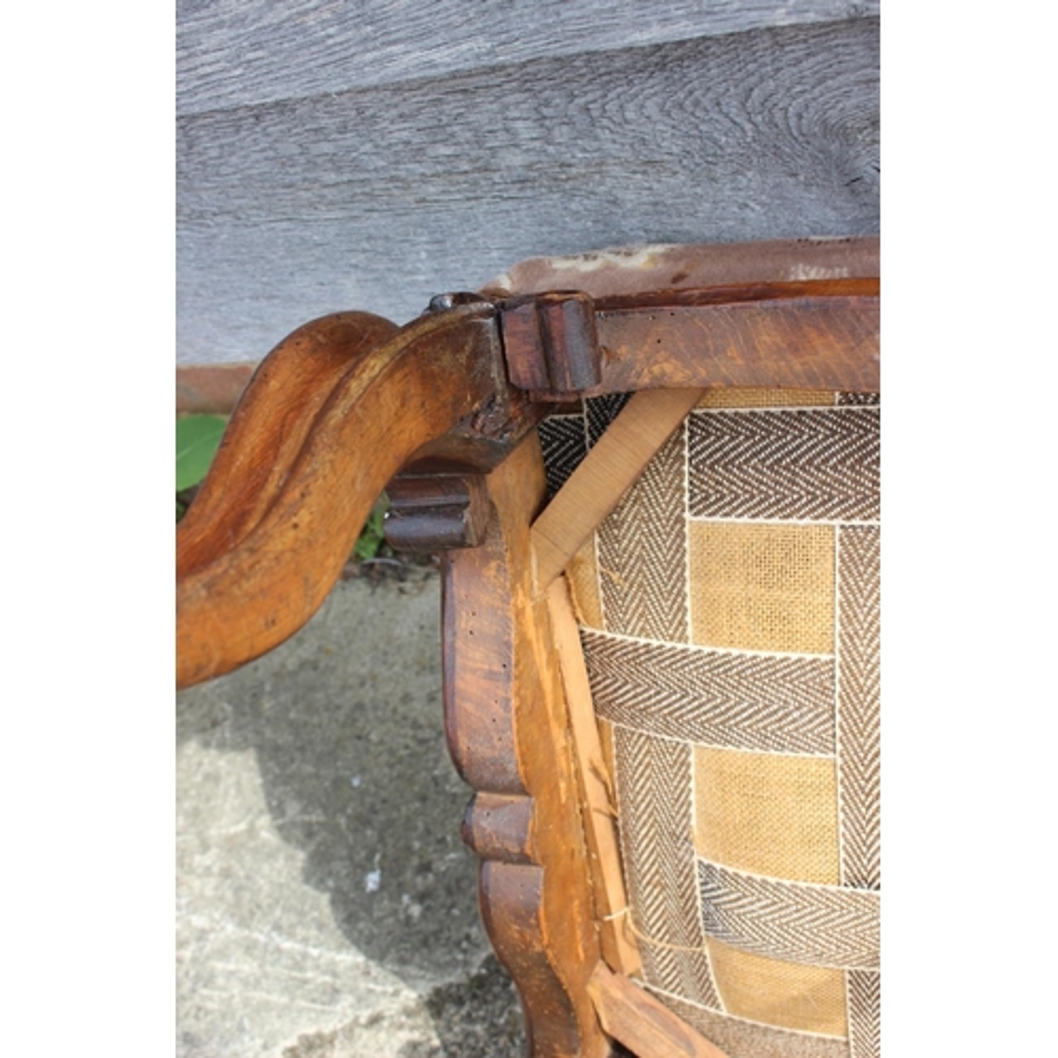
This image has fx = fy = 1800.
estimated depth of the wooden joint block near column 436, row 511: 86 cm
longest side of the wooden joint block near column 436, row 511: 5 cm
